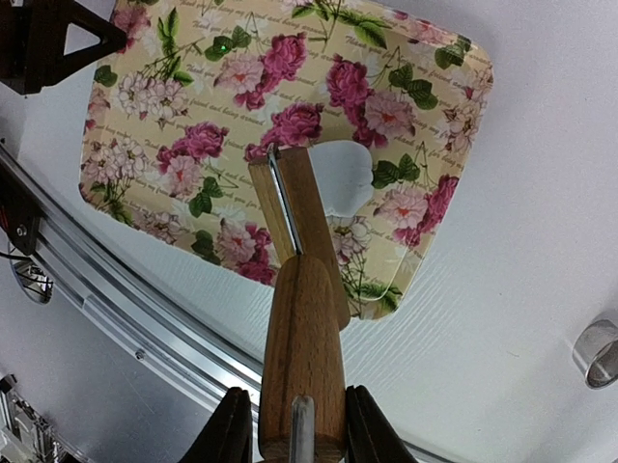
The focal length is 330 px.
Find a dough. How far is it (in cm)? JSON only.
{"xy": [347, 179], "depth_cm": 22.5}
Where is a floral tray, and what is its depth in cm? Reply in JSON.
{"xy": [173, 106], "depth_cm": 23.3}
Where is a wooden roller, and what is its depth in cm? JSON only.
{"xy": [306, 328], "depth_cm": 10.8}
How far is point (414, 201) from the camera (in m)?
0.222
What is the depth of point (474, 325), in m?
0.245
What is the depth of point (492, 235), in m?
0.221
